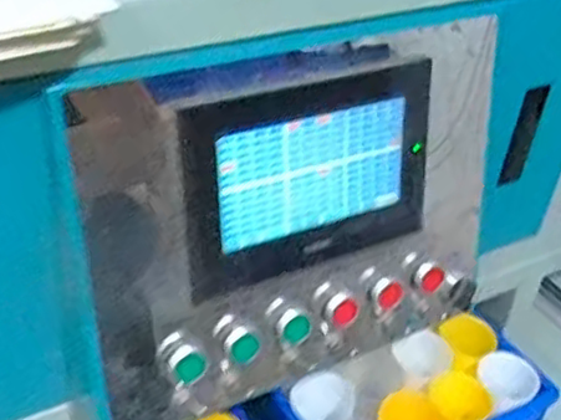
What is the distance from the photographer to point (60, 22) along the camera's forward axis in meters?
0.41

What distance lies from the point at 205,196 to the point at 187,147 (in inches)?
1.53

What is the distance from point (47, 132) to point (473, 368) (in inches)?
21.07

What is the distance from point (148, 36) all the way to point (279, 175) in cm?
13.3

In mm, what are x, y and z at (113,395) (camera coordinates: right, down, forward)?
(-118, 132, 567)

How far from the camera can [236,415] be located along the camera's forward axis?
2.451 feet

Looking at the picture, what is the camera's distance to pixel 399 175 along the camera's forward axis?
61.9cm

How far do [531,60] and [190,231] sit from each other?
1.497 ft

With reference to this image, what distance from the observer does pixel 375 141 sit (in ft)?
1.97

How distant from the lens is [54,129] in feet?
1.59

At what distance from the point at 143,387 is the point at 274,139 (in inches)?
7.97

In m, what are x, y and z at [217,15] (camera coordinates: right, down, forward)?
(-0.041, -0.126, 0.517)

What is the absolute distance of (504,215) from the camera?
967mm

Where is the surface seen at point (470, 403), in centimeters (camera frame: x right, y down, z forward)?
(18.7, 19.0, 78.5)

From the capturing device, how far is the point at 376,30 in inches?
23.33

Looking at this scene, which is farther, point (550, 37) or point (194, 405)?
point (550, 37)

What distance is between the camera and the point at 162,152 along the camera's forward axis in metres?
0.52

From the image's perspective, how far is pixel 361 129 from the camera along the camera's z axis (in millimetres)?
591

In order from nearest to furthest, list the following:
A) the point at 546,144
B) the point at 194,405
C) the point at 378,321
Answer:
the point at 194,405
the point at 378,321
the point at 546,144

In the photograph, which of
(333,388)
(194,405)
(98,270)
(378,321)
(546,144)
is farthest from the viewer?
(546,144)

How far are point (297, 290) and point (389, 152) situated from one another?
5.17 inches

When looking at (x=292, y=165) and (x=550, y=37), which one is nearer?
(x=292, y=165)
